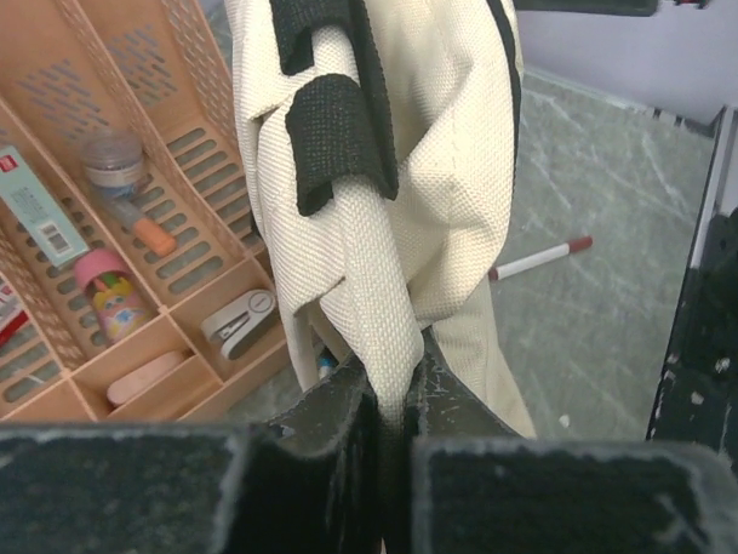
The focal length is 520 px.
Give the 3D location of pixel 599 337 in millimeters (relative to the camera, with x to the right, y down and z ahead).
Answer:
(229, 60, 498)

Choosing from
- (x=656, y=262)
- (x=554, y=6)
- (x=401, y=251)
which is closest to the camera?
(x=401, y=251)

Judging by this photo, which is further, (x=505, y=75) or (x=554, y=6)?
(x=554, y=6)

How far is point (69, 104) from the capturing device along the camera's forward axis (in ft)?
1.754

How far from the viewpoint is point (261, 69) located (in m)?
0.122

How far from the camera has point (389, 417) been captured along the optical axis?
0.098 m

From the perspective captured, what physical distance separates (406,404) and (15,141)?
1.816 feet

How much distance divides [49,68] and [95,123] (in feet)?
0.226

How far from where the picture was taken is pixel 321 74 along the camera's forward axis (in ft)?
0.374

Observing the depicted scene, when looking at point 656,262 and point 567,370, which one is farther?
point 656,262

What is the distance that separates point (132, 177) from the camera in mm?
566

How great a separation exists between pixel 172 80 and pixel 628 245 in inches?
20.79

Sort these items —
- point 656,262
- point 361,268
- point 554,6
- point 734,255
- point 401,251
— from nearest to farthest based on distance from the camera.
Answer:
point 361,268
point 401,251
point 554,6
point 734,255
point 656,262

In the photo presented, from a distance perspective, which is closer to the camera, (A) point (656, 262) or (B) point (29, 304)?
(B) point (29, 304)

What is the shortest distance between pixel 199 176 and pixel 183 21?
0.170m

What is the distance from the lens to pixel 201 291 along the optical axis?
1.455ft

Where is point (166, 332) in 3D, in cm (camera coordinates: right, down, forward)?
(-16.3, 4.5, 44.6)

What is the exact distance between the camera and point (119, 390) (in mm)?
441

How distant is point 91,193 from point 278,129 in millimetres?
522

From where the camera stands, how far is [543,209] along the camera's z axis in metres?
0.575

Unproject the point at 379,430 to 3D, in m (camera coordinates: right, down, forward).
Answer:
(0.002, 0.026, 0.089)

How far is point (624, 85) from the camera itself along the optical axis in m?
0.690

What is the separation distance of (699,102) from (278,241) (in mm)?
743
